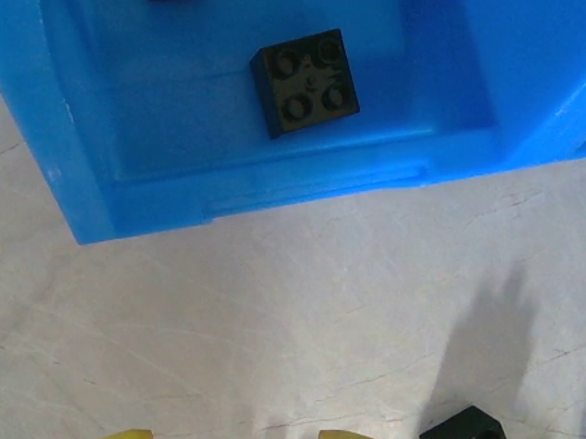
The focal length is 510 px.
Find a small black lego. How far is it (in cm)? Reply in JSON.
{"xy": [304, 81], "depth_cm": 19.1}
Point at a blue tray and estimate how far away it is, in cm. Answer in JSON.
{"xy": [494, 59], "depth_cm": 16.3}
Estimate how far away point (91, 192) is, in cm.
12.8
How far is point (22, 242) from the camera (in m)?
0.20
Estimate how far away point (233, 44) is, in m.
0.20
